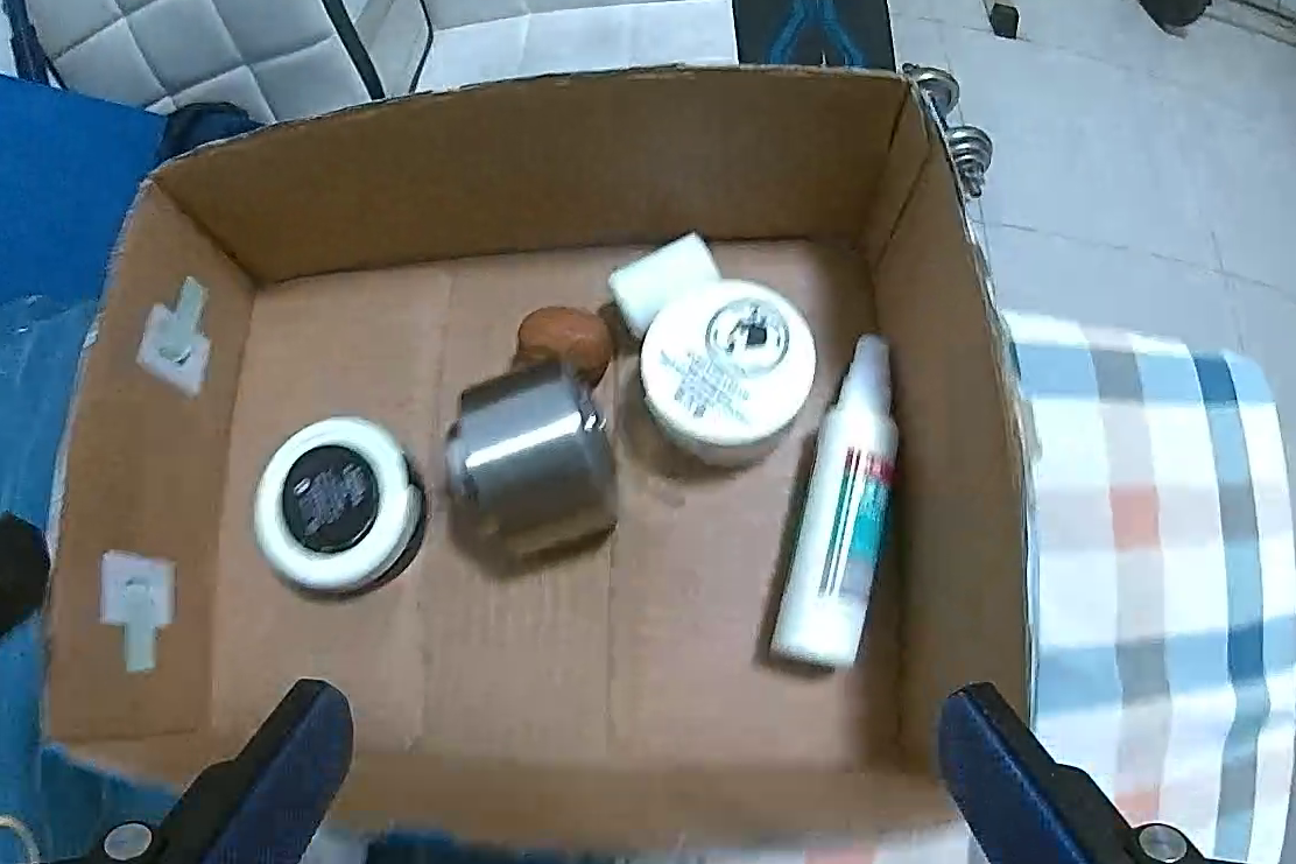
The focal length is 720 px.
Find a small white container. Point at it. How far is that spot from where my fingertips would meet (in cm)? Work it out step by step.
Where the fingertips would meet: at (650, 679), depth ≈ 12.9 cm
Small white container: at (667, 273), depth ≈ 27.8 cm
Ahead = object depth − fingertip depth = 27.8 − 12.9 = 14.9 cm
Right of the fingertips ≈ 0.8 cm
Down from the fingertips ≈ -11.9 cm
Distance = √(ahead² + right² + down²) = √(14.9² + 0.8² + (-11.9)²) = 19.1 cm
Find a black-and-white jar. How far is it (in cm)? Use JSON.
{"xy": [338, 500], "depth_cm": 27.2}
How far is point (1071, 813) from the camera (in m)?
0.068
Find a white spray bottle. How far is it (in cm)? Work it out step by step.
Position in the image: (840, 507)
Edge pixels: (801, 493), (888, 512)
Size in the image = √((888 − 801)² + (512 − 493)²) = 89 px
True size ≈ 3.3 cm
Depth = focal length × true size ÷ size in the image = 720 × 3.3 ÷ 89 = 26.7 cm
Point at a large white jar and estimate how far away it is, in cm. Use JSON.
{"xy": [726, 371], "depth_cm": 26.1}
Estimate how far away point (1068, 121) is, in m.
1.138
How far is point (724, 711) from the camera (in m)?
0.268
